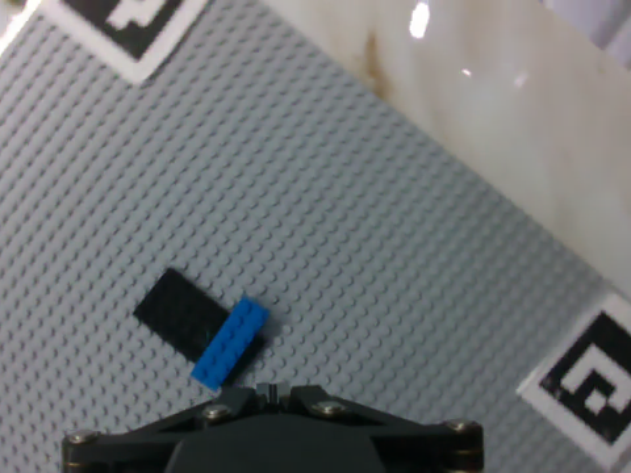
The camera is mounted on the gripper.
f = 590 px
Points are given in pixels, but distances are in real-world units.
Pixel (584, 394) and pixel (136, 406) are 23.0 centimeters apart.
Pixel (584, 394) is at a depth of 31.1 centimeters.
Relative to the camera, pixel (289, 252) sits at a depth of 30.4 centimeters.
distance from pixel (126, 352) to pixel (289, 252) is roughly 9.9 centimeters
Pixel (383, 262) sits 30.6 centimeters from the camera.
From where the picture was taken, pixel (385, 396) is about 30.9 centimeters away.
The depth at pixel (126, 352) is 30.4 centimeters.
